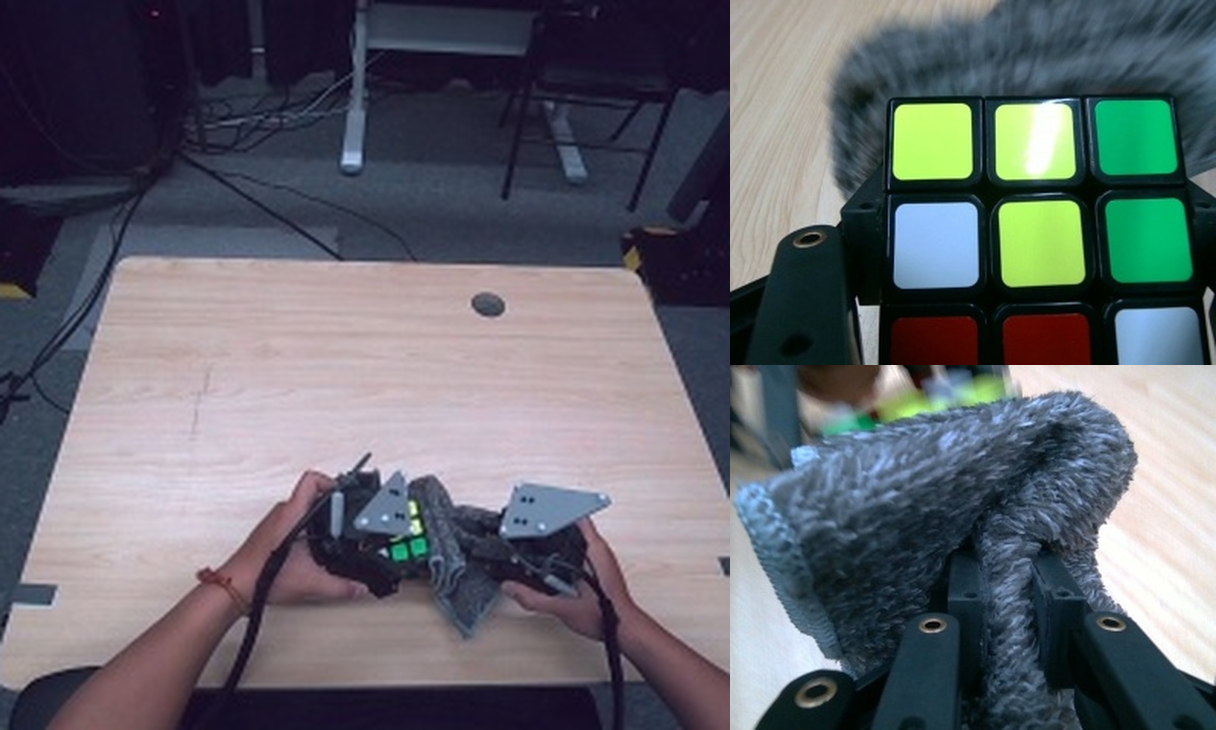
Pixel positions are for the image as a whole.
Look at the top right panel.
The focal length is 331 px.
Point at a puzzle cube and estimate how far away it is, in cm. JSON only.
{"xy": [1039, 228], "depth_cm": 7.4}
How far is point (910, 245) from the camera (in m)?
0.07
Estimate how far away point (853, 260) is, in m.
0.08
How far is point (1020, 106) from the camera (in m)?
0.08
